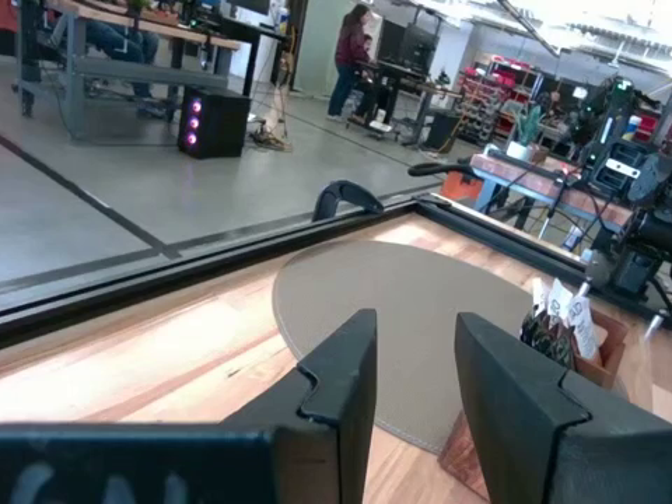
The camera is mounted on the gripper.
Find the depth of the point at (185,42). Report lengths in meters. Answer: 3.655 meters.
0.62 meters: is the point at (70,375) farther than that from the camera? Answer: No
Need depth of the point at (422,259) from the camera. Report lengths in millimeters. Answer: 591 millimeters.
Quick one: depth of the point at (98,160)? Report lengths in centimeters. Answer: 287.3 centimeters or so.
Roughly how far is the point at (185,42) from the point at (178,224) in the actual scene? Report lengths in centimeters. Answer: I get 203.5 centimeters.
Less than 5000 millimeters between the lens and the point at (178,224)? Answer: Yes
